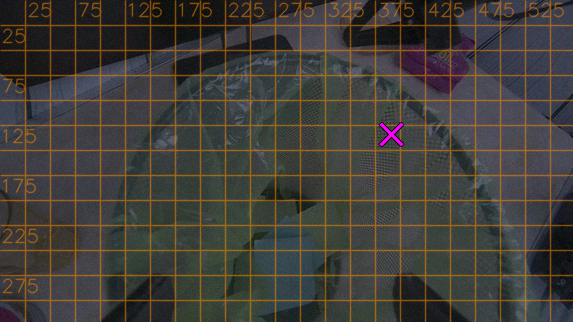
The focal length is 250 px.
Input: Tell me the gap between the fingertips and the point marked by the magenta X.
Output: 15.3 cm
